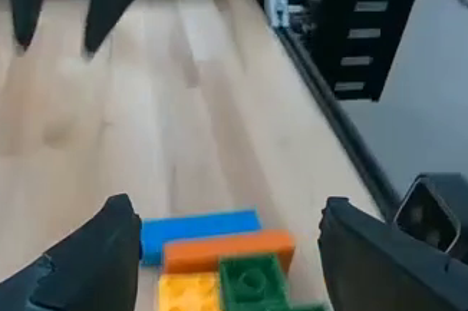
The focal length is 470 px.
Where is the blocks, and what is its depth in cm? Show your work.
Location: (227, 283)
Opposite edges: (221, 295), (285, 286)
Apparent size = sqrt((285 - 221)^2 + (295 - 286)^2) = 65 px
Actual size: about 3.4 cm
Distance from the camera = focal length * actual size / apparent size = 470 * 3.4 / 65 = 24.6 cm
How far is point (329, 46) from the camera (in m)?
0.658
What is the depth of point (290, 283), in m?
0.267
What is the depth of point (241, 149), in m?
0.357
